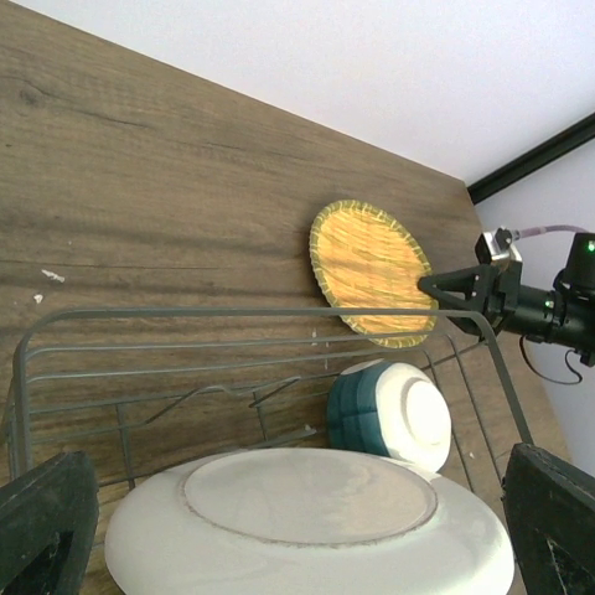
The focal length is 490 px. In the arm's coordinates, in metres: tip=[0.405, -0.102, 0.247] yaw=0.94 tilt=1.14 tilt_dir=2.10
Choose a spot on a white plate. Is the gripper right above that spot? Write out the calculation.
White plate: at (283, 521)
Where the gripper would land: (5, 552)
Gap right in the picture ≈ 0.081 m
Gap up in the picture ≈ 0.010 m
Picture right, in the arm's axes = (cos(yaw), sin(yaw)) = (cos(0.94), sin(0.94)) = (0.590, 0.808)
Picture up, in the arm's axes = (-sin(yaw), cos(yaw)) = (-0.808, 0.590)
Move = gap right * picture right + gap up * picture up = 0.081 * (0.590, 0.808) + 0.010 * (-0.808, 0.590) = (0.040, 0.071) m
Target = tip + move = (0.405, -0.102) + (0.040, 0.071) = (0.445, -0.031) m
Length of the move = sqrt(0.040^2 + 0.071^2) = 0.081 m
Lined up (within 0.02 m)? 0.081 >= 0.02, so no
